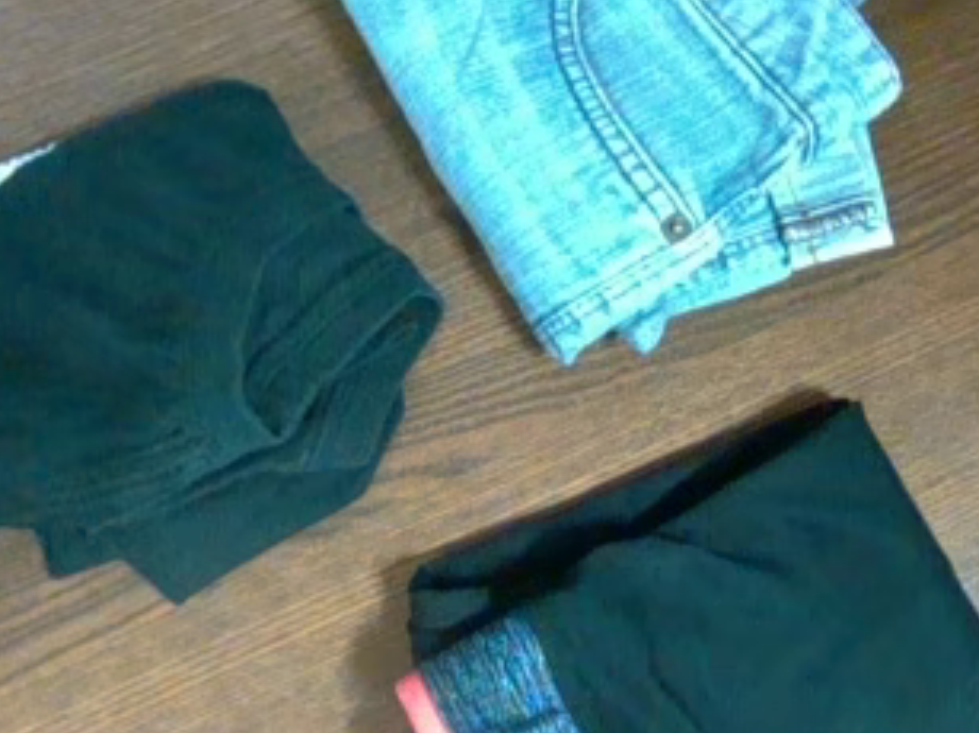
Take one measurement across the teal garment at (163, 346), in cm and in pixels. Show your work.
Actual span ≈ 15.5 cm
Opposite edges: (66, 140), (260, 549)
Apparent span = √((260 − 66)² + (549 − 140)²) = 453 px
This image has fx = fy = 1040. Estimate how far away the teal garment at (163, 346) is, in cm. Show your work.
Depth = focal length × actual span ÷ apparent span = 1040 × 15.5 ÷ 453 = 35.6 cm
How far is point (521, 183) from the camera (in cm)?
34.5
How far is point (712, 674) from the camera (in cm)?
33.3
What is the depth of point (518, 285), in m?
0.353
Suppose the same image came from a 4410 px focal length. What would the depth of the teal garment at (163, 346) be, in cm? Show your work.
Depth = focal length × actual span ÷ apparent span = 4410 × 15.5 ÷ 453 = 150.9 cm
